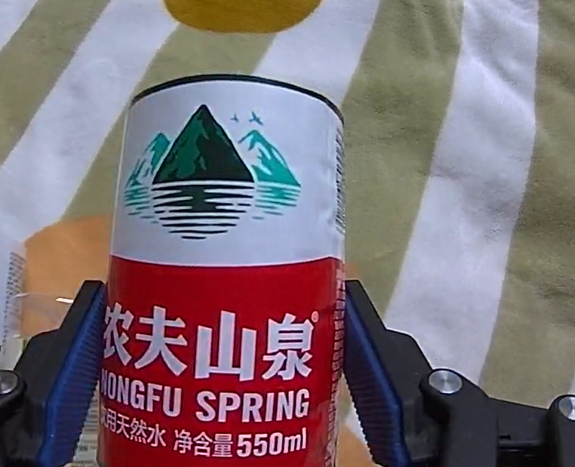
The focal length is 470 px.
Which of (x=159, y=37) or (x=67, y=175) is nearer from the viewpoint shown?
(x=67, y=175)

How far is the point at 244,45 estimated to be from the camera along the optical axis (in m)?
0.32

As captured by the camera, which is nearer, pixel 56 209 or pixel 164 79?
pixel 56 209

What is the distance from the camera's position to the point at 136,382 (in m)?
0.09

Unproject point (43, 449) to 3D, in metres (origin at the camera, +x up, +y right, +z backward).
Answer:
(-0.037, -0.038, -0.063)

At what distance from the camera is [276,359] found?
8.7 cm

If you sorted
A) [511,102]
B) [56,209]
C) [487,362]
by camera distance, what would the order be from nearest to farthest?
[487,362], [56,209], [511,102]

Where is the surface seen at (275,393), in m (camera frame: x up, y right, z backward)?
(-0.031, -0.002, -0.085)

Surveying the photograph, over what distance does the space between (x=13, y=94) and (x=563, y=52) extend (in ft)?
1.44

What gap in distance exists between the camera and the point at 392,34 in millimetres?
323

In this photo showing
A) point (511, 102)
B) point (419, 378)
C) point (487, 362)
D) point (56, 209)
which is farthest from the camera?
point (511, 102)

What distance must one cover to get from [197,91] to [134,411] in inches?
2.67

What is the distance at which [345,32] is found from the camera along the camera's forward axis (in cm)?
32.4

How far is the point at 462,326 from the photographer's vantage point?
261 mm

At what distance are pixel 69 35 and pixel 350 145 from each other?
0.24 metres

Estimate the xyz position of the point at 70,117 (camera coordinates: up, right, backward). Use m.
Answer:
(0.082, -0.155, -0.299)

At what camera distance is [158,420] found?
0.08 m

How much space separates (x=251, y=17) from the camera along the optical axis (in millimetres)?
325

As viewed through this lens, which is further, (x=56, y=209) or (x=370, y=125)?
(x=370, y=125)

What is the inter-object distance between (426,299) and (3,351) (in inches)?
9.42

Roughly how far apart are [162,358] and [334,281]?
0.04m

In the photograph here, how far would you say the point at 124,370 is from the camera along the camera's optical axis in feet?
0.29

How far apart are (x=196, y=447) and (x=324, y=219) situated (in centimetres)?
5.3
